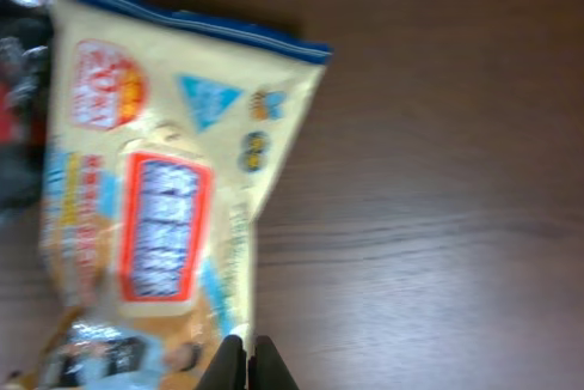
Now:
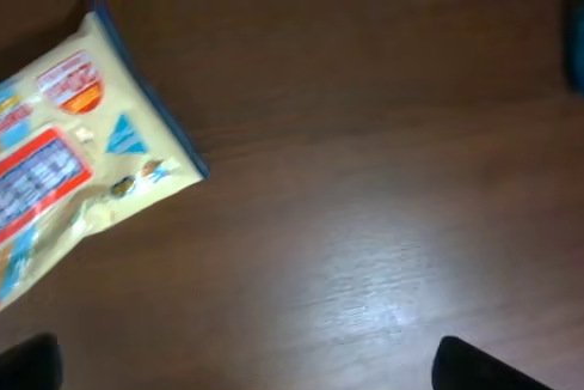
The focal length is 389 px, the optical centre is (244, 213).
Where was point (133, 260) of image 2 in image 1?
hidden
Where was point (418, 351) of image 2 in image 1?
out of view
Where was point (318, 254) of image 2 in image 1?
[468, 360]
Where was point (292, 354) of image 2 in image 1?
out of view
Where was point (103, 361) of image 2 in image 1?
out of view
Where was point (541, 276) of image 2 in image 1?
out of view
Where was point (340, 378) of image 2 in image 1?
out of view
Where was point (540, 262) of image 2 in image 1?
out of view
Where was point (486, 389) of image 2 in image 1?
on the gripper
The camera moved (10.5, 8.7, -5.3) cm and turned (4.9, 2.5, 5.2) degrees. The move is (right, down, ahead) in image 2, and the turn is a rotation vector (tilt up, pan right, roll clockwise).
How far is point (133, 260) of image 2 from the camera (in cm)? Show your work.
Same point in image 1: hidden, so can't triangulate
Estimated depth ≈ 32.3 cm
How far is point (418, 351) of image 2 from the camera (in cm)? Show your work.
Same point in image 1: out of view, so can't triangulate
Estimated depth ≈ 38.8 cm
